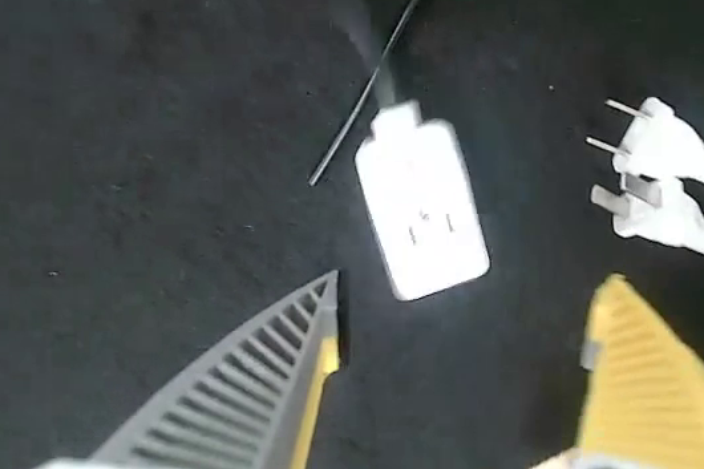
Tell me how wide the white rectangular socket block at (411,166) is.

3.3 centimetres

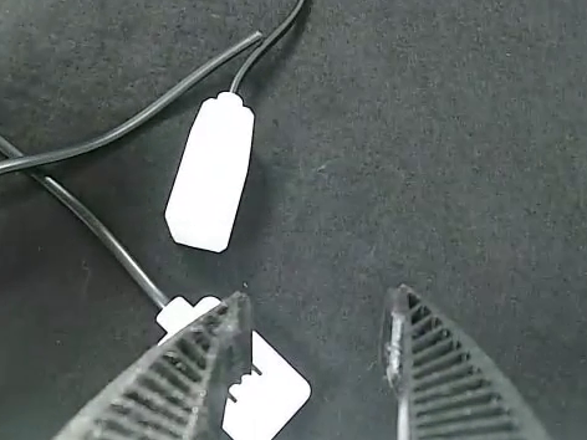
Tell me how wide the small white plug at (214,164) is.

2.3 centimetres

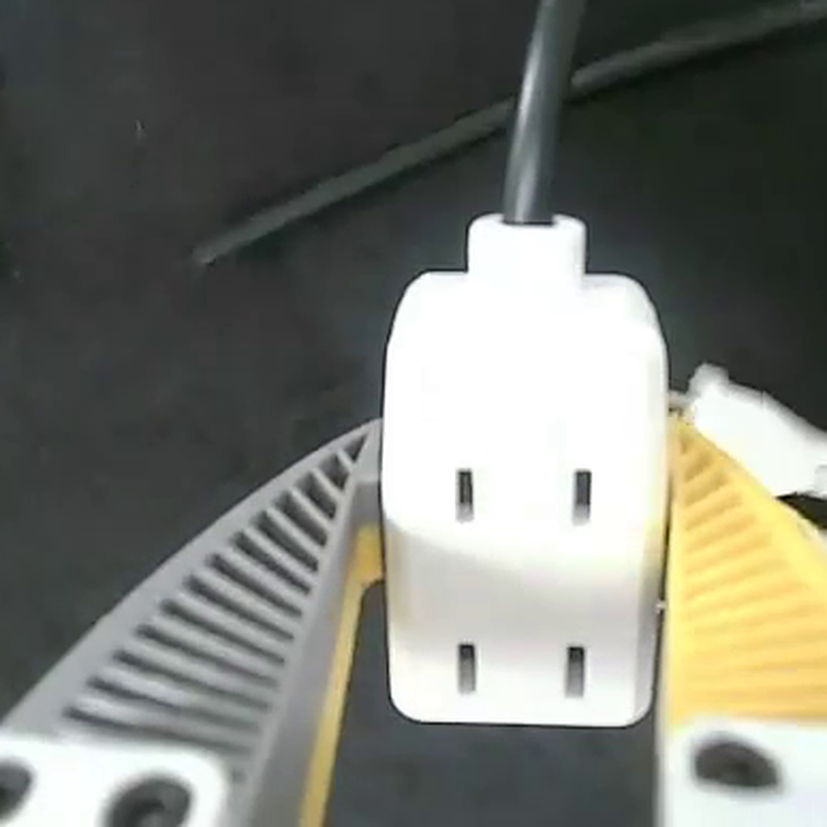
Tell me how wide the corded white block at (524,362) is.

3.2 centimetres

